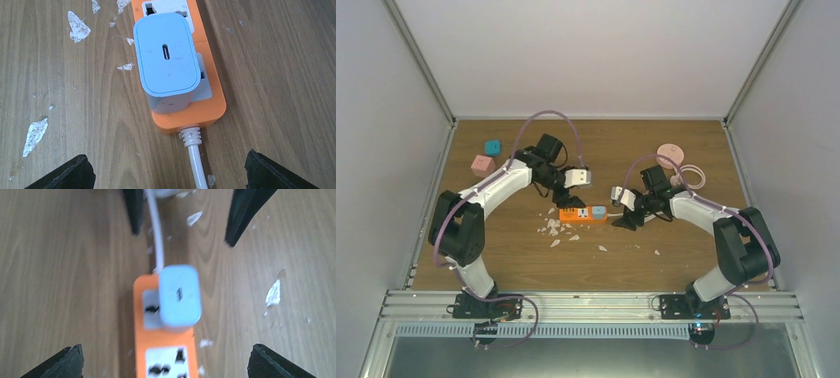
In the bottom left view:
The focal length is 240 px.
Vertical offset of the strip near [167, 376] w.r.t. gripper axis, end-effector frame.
79 millimetres down

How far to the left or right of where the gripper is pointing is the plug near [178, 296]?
10 millimetres to the right

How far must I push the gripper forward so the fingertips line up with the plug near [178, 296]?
approx. 71 millimetres

